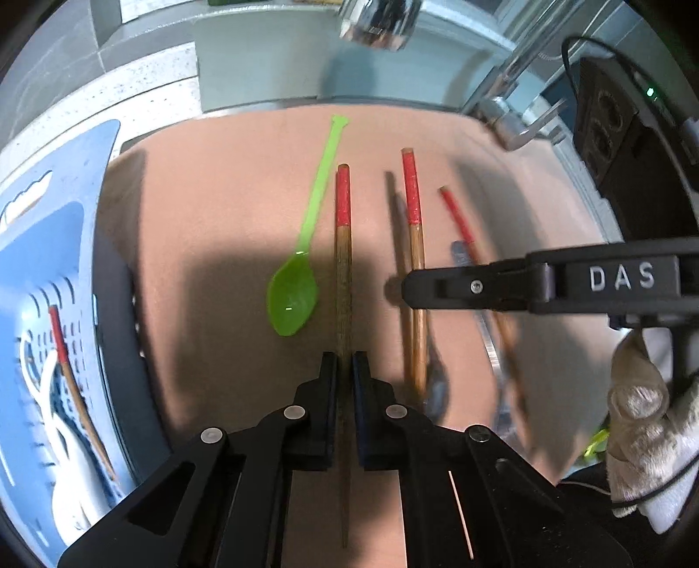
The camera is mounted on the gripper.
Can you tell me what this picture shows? A black gripper is positioned around a red-tipped chopstick, with spoons, more chopsticks and a basket of utensils nearby.
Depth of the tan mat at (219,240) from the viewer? 14.3 cm
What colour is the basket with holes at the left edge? Light blue
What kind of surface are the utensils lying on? They are lying on a flat tan surface with metal fixtures at its far edge.
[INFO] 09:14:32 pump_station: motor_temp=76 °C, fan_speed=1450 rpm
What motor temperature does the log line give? The log gives a motor temperature of 76 °C.
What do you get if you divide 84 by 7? Twelve
